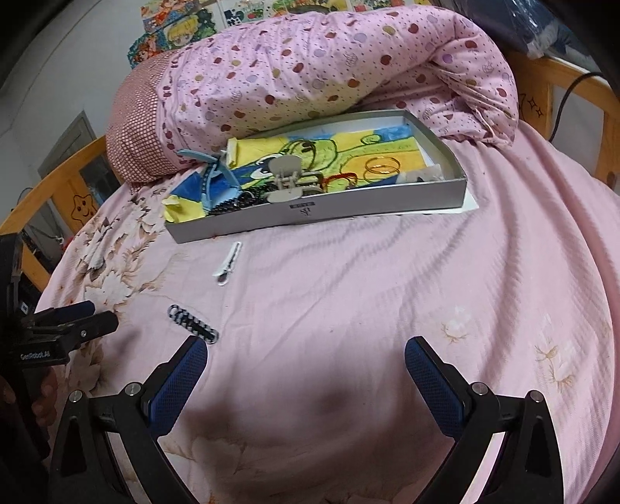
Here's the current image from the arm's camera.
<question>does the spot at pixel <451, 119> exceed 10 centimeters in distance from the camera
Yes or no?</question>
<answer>yes</answer>
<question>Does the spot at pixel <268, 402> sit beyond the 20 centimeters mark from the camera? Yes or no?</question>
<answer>no</answer>
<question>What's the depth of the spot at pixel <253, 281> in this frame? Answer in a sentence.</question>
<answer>The spot at pixel <253, 281> sits about 19.9 centimeters away.</answer>
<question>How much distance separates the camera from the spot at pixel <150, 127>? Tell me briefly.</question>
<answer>Approximately 34.9 centimeters.</answer>
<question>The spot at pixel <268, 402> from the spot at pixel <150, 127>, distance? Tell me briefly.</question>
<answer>~52.6 centimeters</answer>
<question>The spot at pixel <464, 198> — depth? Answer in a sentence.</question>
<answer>I'd estimate 18.7 centimeters.</answer>
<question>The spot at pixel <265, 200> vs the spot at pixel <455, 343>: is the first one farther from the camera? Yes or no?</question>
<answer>yes</answer>
